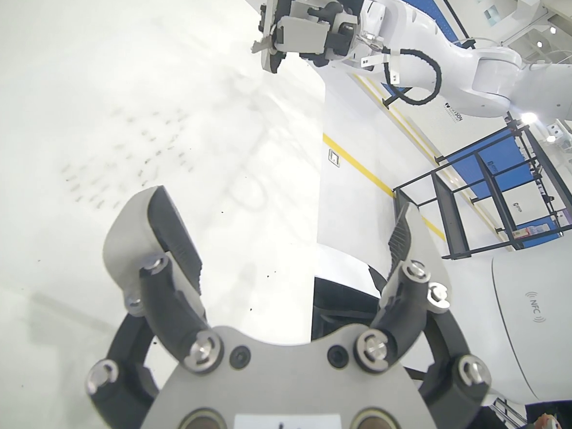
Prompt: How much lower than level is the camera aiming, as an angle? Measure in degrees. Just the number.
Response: 43

